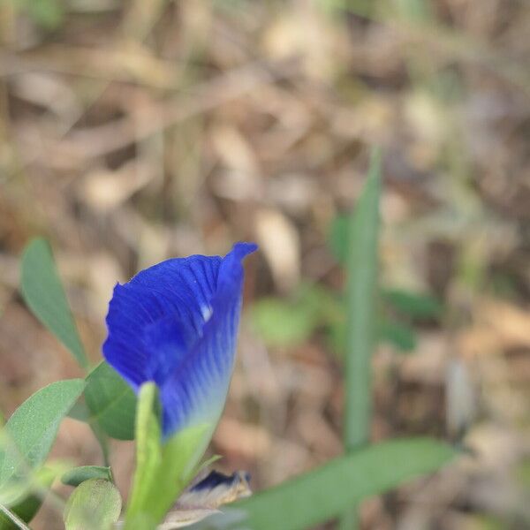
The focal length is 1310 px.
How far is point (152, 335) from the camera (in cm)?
24.2
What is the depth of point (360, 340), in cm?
35.8
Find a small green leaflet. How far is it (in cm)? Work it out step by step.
Pixel: (49, 297)
Opposite edges: (27, 245), (84, 367)
Size in the image = √((84 - 27)² + (367 - 245)²) = 135 px
Actual size ≈ 3.0 cm
Depth = focal length · actual size / size in the image = 1310 · 3.0 / 135 = 29.1 cm
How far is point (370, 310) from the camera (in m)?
0.358
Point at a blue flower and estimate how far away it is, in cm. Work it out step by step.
Pixel: (179, 333)
Opposite edges: (163, 435), (195, 255)
Size in the image = √((195 - 163)² + (435 - 255)²) = 183 px
Actual size ≈ 3.4 cm
Depth = focal length · actual size / size in the image = 1310 · 3.4 / 183 = 24.3 cm
